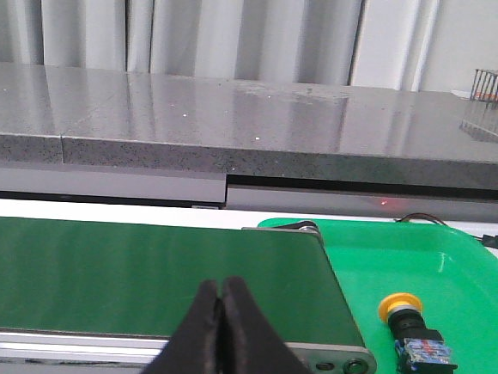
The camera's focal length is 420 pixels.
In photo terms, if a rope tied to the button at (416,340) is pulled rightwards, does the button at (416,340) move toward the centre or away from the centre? away from the centre
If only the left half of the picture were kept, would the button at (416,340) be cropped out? yes
